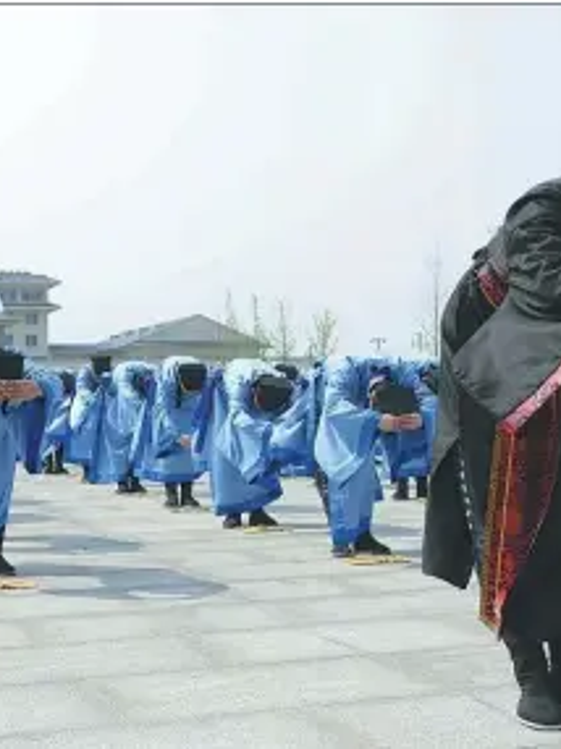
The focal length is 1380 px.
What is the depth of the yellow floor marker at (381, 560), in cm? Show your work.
Edge pixels: (344, 560), (411, 560)
True size across the line of sight ≈ 37.2 cm
Apparent size = 411 − 344 = 67 px
Distance = focal length × true size ÷ apparent size = 1380 × 37.2 ÷ 67 = 766.2 cm
